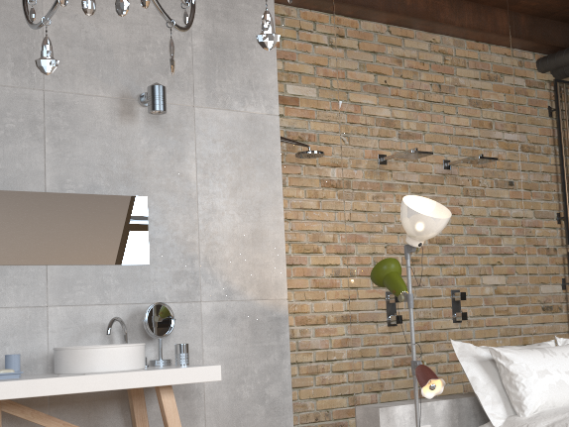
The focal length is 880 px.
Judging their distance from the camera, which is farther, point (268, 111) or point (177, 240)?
point (268, 111)

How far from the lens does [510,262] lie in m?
5.44

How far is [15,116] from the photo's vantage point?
4.58m

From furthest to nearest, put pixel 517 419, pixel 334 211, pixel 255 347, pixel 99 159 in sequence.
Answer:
1. pixel 334 211
2. pixel 255 347
3. pixel 99 159
4. pixel 517 419

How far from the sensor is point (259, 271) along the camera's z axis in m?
5.21

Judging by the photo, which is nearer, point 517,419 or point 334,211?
point 517,419

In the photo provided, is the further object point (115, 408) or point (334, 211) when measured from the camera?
point (334, 211)

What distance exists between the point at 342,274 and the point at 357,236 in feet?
4.06

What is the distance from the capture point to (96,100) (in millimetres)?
4826

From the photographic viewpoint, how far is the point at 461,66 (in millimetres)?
5436

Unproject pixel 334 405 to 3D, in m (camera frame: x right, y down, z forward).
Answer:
(0.34, 1.29, 5.87)

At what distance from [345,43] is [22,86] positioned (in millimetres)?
1762

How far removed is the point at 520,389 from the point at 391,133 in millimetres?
1610

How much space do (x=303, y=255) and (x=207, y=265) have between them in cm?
103

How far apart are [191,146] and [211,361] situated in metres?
1.23

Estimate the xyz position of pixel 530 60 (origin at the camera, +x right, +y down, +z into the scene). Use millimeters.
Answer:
(1636, -1013, 5787)

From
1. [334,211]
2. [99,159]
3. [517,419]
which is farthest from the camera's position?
[334,211]

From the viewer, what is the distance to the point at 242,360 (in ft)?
16.7

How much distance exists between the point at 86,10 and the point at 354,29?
2.73 meters

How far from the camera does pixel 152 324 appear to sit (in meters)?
4.69

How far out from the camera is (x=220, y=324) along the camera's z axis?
5.03m

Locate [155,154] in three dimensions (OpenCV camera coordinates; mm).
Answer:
(-721, -332, 4964)

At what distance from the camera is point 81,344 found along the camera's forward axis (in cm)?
460
